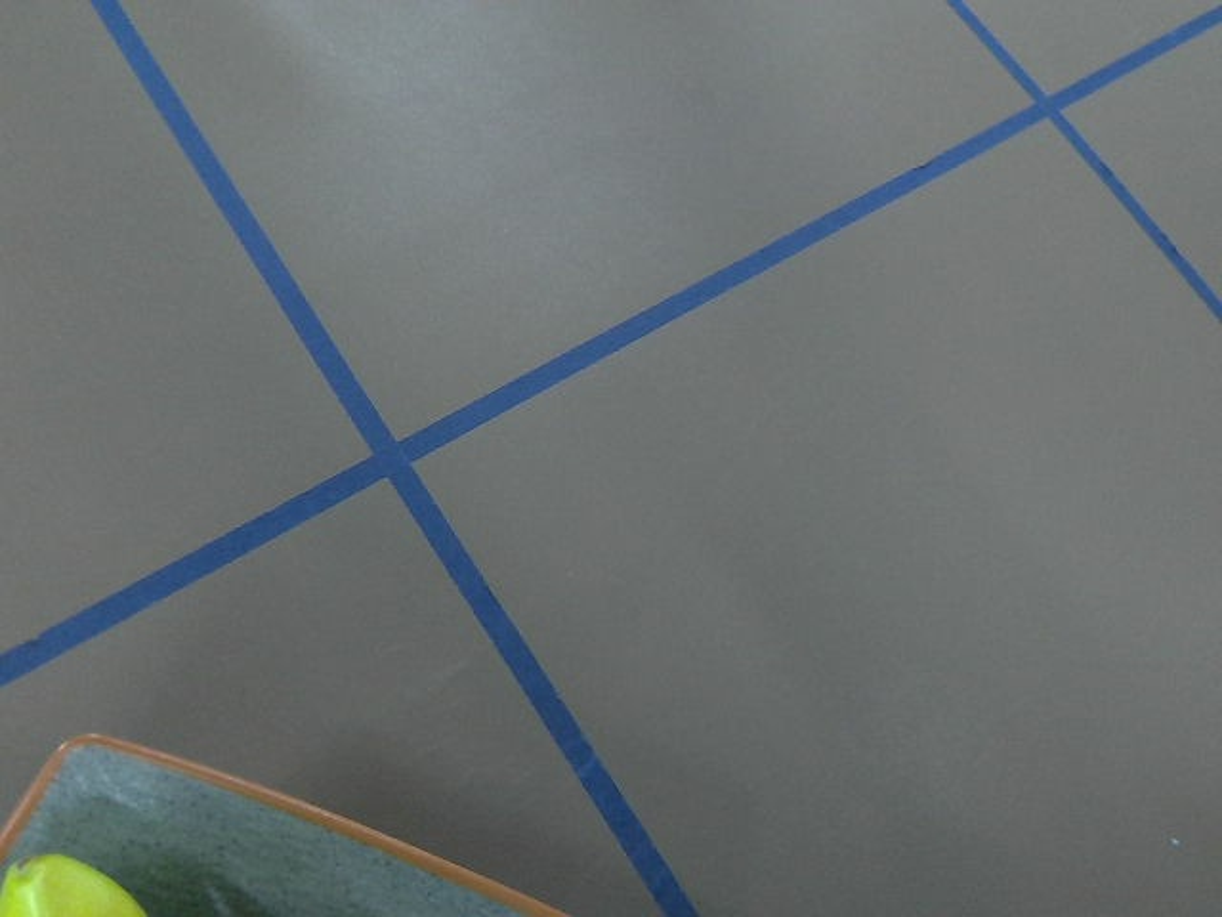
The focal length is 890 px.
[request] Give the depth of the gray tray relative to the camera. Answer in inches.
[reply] 9.7
